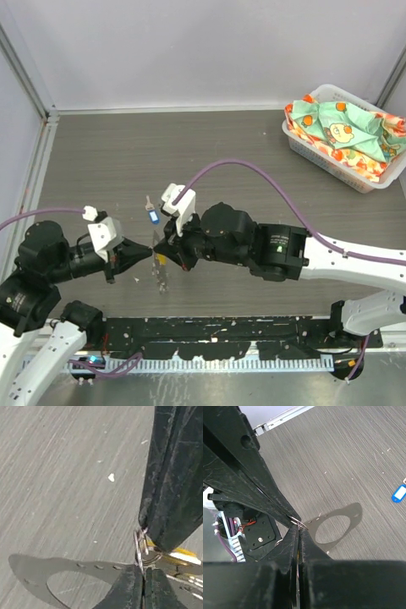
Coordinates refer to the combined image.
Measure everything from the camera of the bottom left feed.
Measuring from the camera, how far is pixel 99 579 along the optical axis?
0.421m

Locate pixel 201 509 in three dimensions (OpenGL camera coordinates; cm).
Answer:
(3.3, 0.0, -13.5)

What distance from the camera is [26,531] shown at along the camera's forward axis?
18.01 inches

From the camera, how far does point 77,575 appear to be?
0.426m

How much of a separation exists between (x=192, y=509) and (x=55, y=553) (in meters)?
0.324

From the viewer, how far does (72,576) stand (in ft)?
1.398

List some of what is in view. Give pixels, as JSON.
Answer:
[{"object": "yellow-headed key", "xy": [185, 555]}]

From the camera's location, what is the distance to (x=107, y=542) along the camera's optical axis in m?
0.442

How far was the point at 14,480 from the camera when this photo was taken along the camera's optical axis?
49.3cm

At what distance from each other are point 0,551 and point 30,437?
15.4cm

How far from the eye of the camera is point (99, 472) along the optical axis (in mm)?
488

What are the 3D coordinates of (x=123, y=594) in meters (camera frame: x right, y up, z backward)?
(0.006, -0.023, -0.110)

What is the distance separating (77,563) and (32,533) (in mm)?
64

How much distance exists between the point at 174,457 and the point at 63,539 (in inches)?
13.35

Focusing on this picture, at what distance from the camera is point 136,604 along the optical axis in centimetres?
10.2
